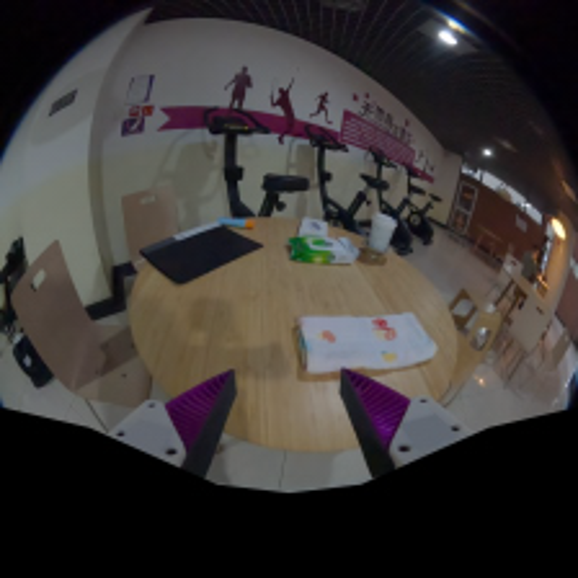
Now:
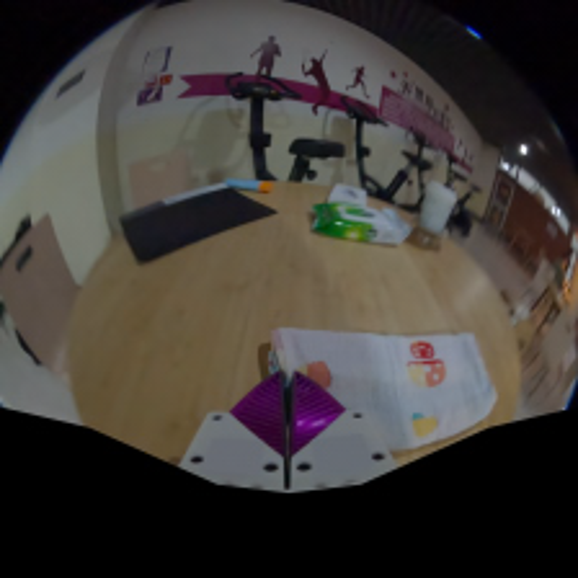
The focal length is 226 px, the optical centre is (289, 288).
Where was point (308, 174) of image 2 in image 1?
[277, 205]
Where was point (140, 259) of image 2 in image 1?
[176, 282]
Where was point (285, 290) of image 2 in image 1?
[280, 297]
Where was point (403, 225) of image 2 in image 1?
[354, 249]
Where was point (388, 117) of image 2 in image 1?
[349, 140]
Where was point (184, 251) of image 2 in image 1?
[207, 276]
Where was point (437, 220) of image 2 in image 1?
[381, 242]
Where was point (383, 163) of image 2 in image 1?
[343, 186]
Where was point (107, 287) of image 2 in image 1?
[155, 302]
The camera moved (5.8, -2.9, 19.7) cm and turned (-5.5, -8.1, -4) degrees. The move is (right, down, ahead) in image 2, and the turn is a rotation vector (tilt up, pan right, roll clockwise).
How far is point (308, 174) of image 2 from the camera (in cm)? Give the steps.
In image 1: (277, 205)
Lens distortion: too large to triangulate
Depth by eye ≈ 108.6 cm
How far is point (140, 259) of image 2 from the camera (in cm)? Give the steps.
In image 1: (176, 282)
Lens distortion: too large to triangulate
Depth by eye ≈ 31.8 cm
